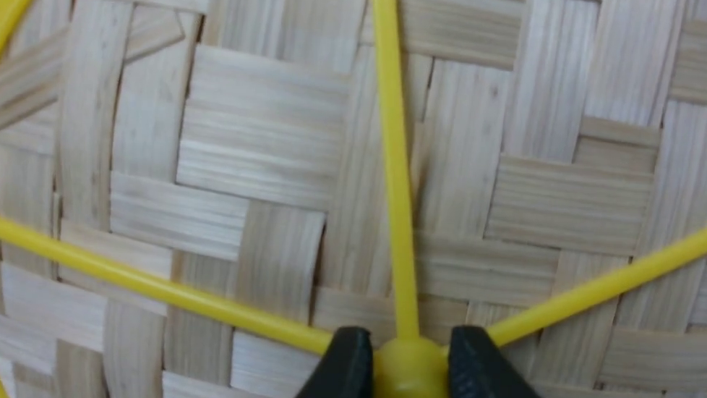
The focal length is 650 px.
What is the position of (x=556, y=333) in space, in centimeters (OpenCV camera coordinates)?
(3.6, 2.4, 11.5)

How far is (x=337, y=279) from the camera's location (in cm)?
11.5

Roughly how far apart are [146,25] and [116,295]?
0.05 meters

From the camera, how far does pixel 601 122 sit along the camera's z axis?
0.11m

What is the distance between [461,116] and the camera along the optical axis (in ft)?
0.35

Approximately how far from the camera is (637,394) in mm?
116

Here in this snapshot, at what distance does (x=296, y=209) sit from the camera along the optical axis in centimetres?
11.2

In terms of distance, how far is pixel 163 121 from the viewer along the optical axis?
4.36 inches

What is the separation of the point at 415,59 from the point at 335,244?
0.111 feet

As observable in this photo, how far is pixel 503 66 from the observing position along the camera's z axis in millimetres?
106

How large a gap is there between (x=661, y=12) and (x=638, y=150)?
0.87 inches

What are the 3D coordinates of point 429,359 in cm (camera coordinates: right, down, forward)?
(1.3, 2.7, 10.9)

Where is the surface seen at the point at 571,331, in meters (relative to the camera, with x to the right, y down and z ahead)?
(0.038, 0.023, 0.115)

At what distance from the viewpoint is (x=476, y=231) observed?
4.39 inches

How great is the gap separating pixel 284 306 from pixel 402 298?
21 millimetres

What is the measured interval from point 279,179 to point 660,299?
0.07 metres

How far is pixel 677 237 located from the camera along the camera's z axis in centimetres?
11.0
